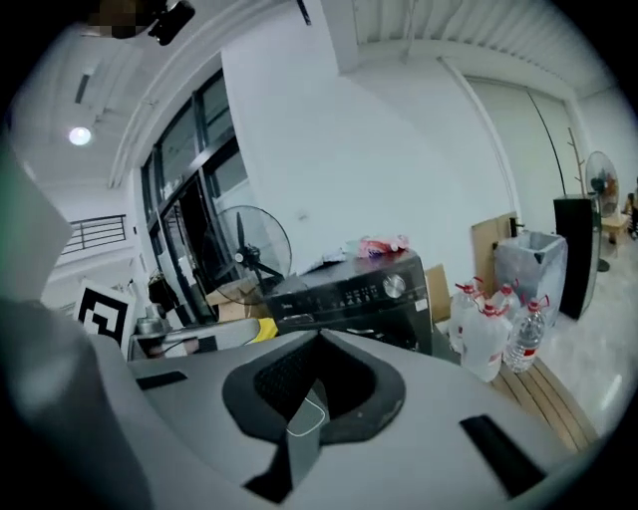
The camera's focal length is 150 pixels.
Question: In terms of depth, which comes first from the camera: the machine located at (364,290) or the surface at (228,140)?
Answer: the machine located at (364,290)

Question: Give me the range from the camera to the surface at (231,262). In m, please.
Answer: 1.059 m

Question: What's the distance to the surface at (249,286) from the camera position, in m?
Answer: 1.475 m

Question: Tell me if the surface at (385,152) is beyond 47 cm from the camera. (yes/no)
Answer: yes

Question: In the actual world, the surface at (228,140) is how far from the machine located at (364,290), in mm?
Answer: 2236 mm

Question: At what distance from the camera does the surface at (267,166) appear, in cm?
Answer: 118.6 cm

